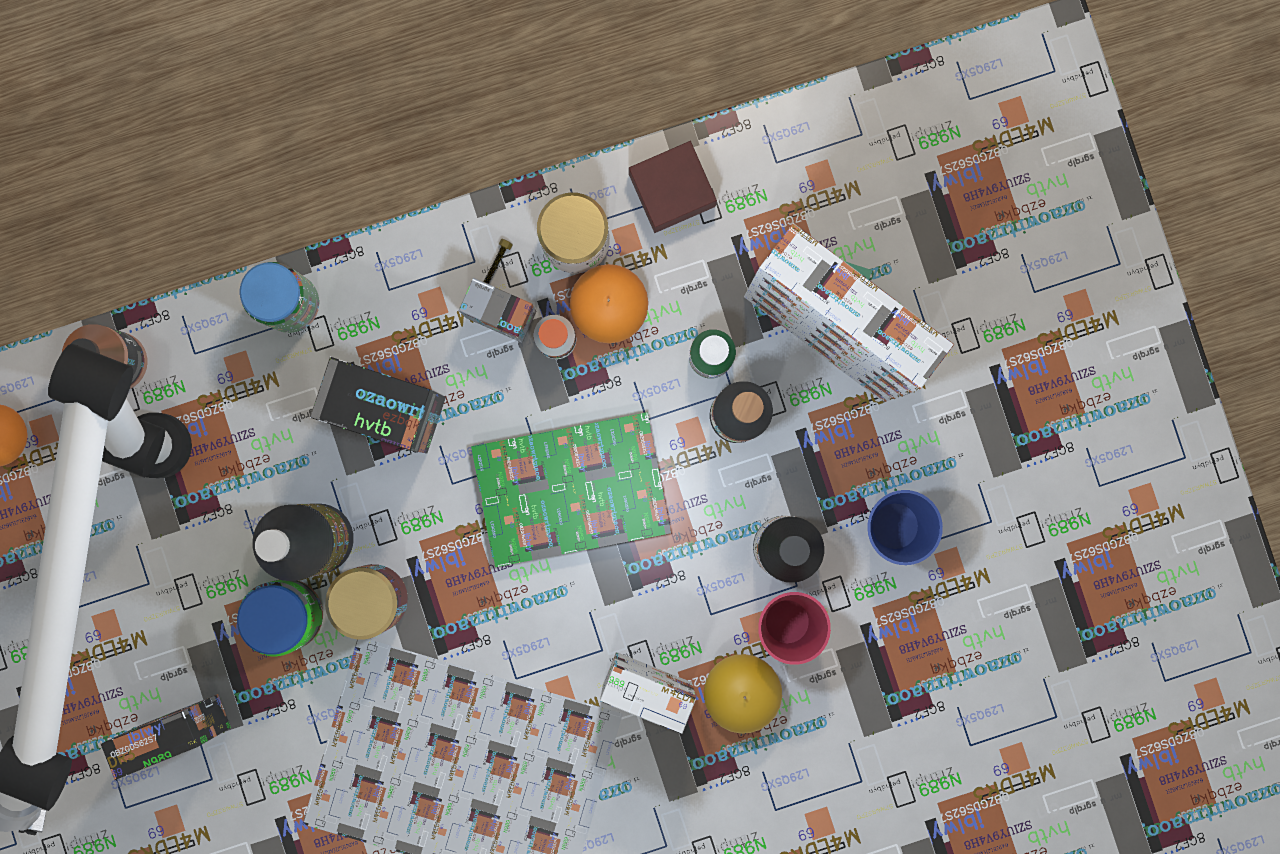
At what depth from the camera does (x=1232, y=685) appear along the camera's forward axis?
91.50 inches

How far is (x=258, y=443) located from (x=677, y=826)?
2.006 feet

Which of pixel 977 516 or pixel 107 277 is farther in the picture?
pixel 107 277

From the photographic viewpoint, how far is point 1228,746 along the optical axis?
2.322 meters

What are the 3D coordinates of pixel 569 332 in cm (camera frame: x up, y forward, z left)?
(9.9, 226.3, 7.4)

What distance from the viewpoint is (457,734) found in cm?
232.2

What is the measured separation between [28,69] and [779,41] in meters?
1.039

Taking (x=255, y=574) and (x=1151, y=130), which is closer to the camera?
(x=255, y=574)

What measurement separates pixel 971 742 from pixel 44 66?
1592 millimetres

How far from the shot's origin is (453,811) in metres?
2.320

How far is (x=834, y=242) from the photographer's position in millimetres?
2338

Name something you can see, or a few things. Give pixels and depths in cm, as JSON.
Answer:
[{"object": "cup", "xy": [905, 527], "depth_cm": 232.5}]

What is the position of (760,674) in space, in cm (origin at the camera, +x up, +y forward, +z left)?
(-25.9, 225.7, -12.6)

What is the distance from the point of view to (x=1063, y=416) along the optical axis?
2333 mm

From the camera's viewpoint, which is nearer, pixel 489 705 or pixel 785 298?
pixel 785 298

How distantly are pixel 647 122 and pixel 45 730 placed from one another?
1327 mm

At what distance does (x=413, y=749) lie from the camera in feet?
7.617

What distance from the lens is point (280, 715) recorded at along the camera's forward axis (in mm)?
2323
